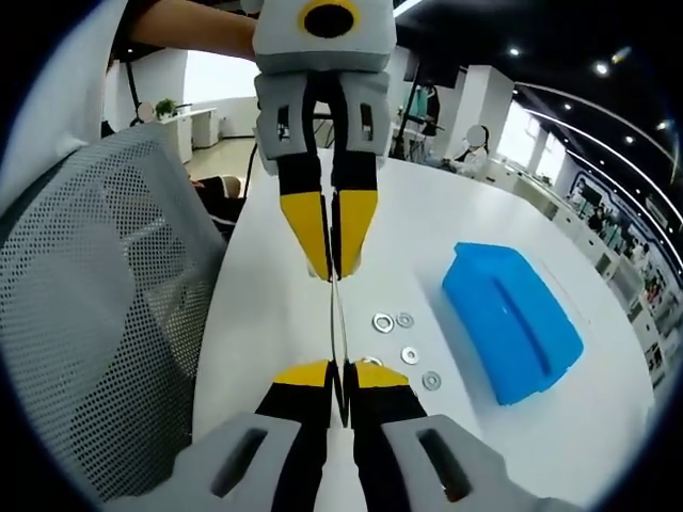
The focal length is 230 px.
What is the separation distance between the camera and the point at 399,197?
0.411 m

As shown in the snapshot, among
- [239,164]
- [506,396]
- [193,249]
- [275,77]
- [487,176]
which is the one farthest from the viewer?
[487,176]

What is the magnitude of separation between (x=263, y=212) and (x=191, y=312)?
16.5cm

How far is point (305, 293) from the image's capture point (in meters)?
0.197

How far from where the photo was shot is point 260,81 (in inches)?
3.72

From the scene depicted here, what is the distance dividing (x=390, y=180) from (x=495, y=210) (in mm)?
325

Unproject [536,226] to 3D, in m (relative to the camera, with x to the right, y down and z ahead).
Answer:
(0.639, -0.114, 0.537)

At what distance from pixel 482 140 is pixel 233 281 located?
253.5cm

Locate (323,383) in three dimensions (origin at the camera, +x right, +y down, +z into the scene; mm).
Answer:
(-8, 51, 83)

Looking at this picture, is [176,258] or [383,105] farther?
[176,258]

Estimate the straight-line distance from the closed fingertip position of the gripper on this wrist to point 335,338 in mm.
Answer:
43

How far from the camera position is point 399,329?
184mm

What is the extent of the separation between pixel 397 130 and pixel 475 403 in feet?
7.347

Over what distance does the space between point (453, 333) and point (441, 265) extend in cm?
10.4

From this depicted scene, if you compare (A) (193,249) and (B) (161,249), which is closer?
(B) (161,249)

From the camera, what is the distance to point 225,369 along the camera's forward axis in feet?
0.421

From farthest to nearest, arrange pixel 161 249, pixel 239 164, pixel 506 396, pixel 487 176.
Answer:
pixel 487 176, pixel 239 164, pixel 161 249, pixel 506 396

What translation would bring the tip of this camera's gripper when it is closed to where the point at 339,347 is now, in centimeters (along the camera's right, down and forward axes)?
(-0.7, 0.4, 3.7)

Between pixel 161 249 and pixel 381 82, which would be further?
pixel 161 249

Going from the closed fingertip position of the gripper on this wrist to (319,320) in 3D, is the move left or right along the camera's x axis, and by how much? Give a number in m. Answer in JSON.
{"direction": "left", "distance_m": 0.023}

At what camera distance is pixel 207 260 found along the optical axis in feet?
0.691

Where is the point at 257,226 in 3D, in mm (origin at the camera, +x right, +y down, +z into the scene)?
(-105, -42, 262)

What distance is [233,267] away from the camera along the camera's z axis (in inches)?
8.02

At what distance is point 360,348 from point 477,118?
4.359 m

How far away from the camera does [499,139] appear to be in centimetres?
307.0

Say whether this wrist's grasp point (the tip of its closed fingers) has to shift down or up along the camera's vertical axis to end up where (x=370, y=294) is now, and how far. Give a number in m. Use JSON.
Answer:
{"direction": "up", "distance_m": 0.030}

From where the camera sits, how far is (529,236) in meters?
0.443
